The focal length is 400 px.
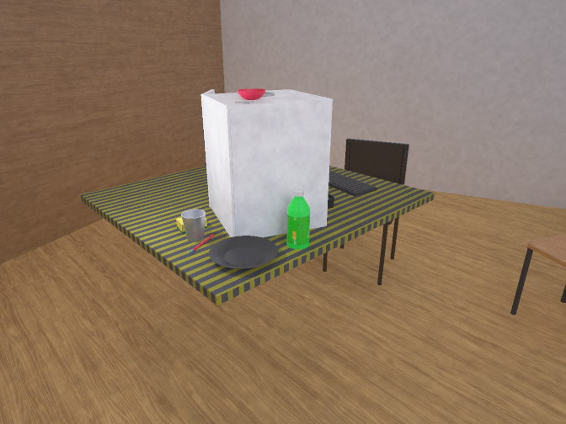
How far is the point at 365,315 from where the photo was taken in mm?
2349

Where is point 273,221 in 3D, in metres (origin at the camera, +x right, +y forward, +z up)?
(-0.032, 1.297, -0.031)

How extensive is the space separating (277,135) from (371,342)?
55.29 inches

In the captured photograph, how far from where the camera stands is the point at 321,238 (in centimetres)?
129.8

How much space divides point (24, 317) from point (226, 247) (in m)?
1.804

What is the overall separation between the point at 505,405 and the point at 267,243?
137.5cm

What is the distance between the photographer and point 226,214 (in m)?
1.302

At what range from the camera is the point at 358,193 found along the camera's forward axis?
5.448 ft

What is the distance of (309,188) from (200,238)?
387 mm

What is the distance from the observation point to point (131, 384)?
1853mm

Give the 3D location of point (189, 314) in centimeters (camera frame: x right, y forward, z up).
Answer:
(-55.4, 234.7, -60.2)

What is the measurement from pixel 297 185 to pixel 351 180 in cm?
57.5

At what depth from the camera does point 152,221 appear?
141.8cm

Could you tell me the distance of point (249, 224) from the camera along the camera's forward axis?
1.267 m

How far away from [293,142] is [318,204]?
0.235 meters

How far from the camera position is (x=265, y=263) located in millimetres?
1106

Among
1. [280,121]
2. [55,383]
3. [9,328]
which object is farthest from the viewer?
[9,328]

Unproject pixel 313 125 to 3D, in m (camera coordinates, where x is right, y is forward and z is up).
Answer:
(0.093, 1.230, 0.264)

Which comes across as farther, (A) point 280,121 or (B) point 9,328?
(B) point 9,328

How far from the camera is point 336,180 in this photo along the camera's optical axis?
5.891 feet

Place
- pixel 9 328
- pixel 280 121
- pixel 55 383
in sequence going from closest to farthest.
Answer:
pixel 280 121 < pixel 55 383 < pixel 9 328
